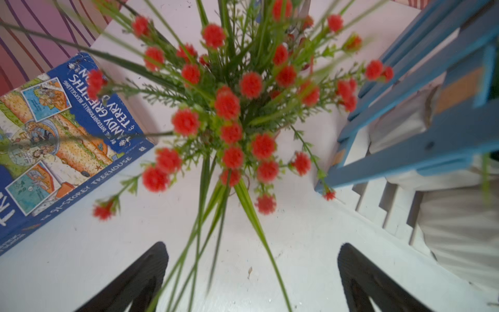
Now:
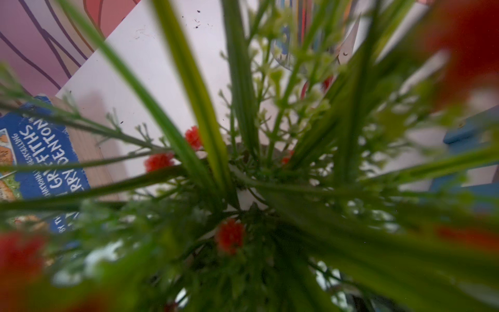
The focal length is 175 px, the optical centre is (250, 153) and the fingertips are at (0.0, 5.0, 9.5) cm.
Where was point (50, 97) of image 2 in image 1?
[89, 54]
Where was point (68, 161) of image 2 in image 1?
[110, 97]
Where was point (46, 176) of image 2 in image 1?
[95, 109]
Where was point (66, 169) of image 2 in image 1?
[109, 103]
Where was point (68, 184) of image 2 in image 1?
[112, 113]
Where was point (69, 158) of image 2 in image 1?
[110, 96]
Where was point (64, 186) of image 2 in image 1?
[109, 114]
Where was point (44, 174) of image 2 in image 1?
[93, 108]
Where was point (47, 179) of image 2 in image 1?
[96, 111]
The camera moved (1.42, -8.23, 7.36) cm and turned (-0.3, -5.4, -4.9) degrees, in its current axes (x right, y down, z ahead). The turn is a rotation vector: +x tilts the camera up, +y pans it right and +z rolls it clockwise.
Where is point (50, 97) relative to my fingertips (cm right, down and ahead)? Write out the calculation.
Match in image 1: (89, 54)
Lens distortion: small
With the camera's turn undone = (89, 54) rotated by (0.3, 5.4, 4.9) degrees = (125, 48)
Disparity in x = 125 - 50 = 75 px
Pixels from centre = 125 - 250 = -125 px
Depth = (focal length · move right - pixels from centre · move ahead) / disparity = (175 · 1.42 - (-125) · 7.36) / 75 = (248.5 - (-920)) / 75 = 1168.5 / 75 = 15.6 cm
Right of the camera ≈ -17.9 cm
Down from the camera ≈ -4.7 cm
From the fingertips = (right, down, depth) - fingertips = (-17.9, -4.7, 15.6) - (0.0, 5.0, 9.5) = (-17.9, -9.7, 6.1) cm
Would the fingertips close on that exact spot? no
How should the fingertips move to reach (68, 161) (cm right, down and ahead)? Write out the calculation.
Match in image 1: (110, 97)
Lens distortion: small
With the camera's turn undone = (110, 97) rotated by (0.3, 5.4, 4.9) degrees = (140, 89)
Disparity in x = 140 - 68 = 72 px
Pixels from centre = 140 - 250 = -110 px
Depth = (focal length · move right - pixels from centre · move ahead) / disparity = (175 · 1.42 - (-110) · 7.36) / 72 = (248.5 - (-809.6)) / 72 = 1058.1 / 72 = 14.7 cm
Right of the camera = (x - centre x) · depth / focal length = (68 - 250) · 14.7 / 175 = -15.3 cm
Down from the camera = (y - centre y) · depth / focal length = (161 - 153) · 14.7 / 175 = 0.7 cm
From the fingertips = (right, down, depth) - fingertips = (-15.3, 0.7, 14.7) - (0.0, 5.0, 9.5) = (-15.3, -4.3, 5.2) cm
Would the fingertips close on that exact spot? no
